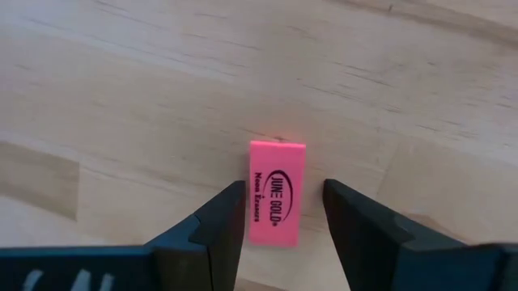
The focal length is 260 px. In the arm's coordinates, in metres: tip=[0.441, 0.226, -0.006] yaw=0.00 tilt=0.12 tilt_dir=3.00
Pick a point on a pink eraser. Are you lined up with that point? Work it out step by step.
Pink eraser: at (278, 158)
Going straight down, the gripper lands at: (289, 190)
Error right in the image: about -0.004 m
Error up in the image: about 0.019 m
Image right, in the arm's axes = (cos(yaw), sin(yaw)) = (cos(0.00), sin(0.00)) = (1.000, 0.000)
Image up, in the arm's axes = (-sin(yaw), cos(yaw)) = (0.000, 1.000)
Move = error right * image right + error up * image up = -0.004 * (1.000, 0.000) + 0.019 * (0.000, 1.000) = (-0.004, 0.019) m
New position = tip + move = (0.441, 0.226) + (-0.004, 0.019) = (0.437, 0.245) m
Distance to move = sqrt((-0.004)^2 + 0.019^2) = 0.019 m
Lined up (within 0.02 m)? 0.019 < 0.02, so yes
